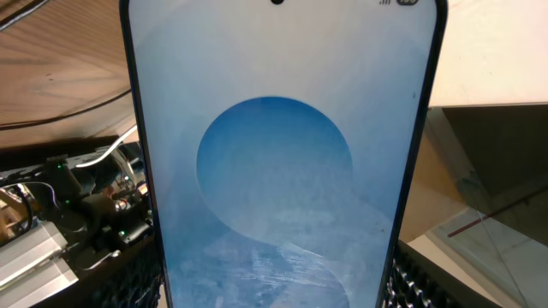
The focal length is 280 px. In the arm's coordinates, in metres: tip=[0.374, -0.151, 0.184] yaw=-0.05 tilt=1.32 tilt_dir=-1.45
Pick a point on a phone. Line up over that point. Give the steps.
Phone: pixel (274, 171)
Spot straight below the gripper: (273, 252)
Error right in the picture ≈ 0.018 m
Error up in the picture ≈ 0.015 m
Picture right, in the arm's axes = (cos(yaw), sin(yaw)) = (cos(-0.05), sin(-0.05)) = (0.999, -0.050)
Picture up, in the arm's axes = (-sin(yaw), cos(yaw)) = (0.050, 0.999)
Move = error right * picture right + error up * picture up = 0.018 * (0.999, -0.050) + 0.015 * (0.050, 0.999) = (0.019, 0.014) m
Goal = tip + move = (0.374, -0.151) + (0.019, 0.014) = (0.393, -0.137) m
Length of the move = sqrt(0.019^2 + 0.014^2) = 0.024 m
Lined up before moving (within 0.02 m)? 0.024 >= 0.02, so no
